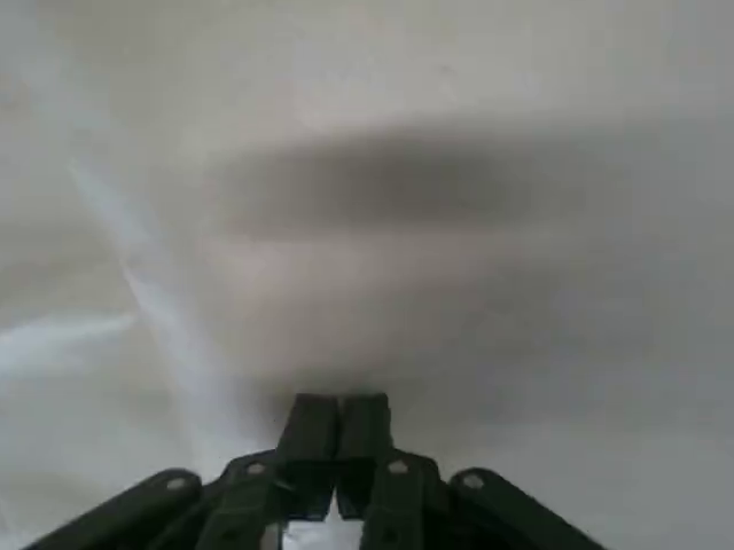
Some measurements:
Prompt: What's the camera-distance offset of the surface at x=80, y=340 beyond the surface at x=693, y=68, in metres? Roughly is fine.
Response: 0.06 metres

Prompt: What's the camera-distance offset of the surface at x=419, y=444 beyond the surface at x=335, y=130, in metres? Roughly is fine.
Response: 0.03 metres

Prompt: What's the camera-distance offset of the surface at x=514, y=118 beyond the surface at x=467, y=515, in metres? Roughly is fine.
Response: 0.04 metres

